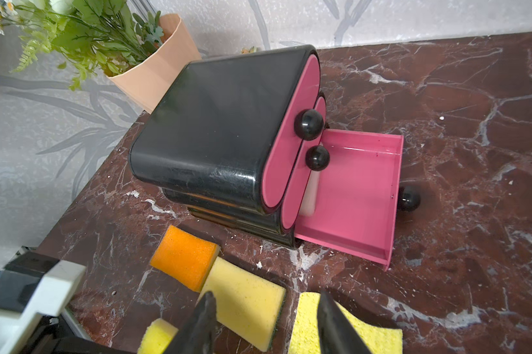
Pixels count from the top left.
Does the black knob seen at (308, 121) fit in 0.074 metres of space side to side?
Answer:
Yes.
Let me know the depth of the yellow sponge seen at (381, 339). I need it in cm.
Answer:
22.3 centimetres.
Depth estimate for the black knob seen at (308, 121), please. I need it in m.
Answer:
0.218 metres.
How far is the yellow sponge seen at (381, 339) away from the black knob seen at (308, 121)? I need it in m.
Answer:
0.222 metres.
